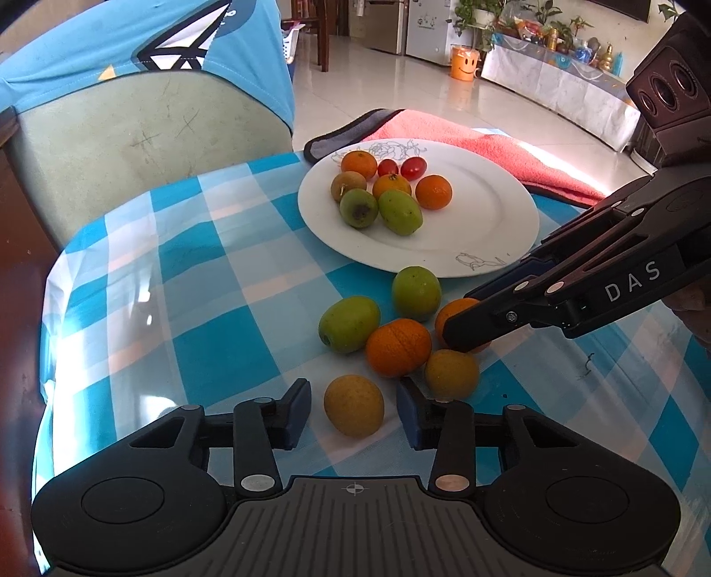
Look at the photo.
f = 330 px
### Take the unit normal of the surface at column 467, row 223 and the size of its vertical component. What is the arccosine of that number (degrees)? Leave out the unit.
1

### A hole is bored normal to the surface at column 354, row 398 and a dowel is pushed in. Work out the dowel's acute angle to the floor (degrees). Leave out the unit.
79

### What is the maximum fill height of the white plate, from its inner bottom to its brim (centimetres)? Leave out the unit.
1.3

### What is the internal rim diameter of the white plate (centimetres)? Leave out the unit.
18.5

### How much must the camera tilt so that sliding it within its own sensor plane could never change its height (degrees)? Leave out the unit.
42

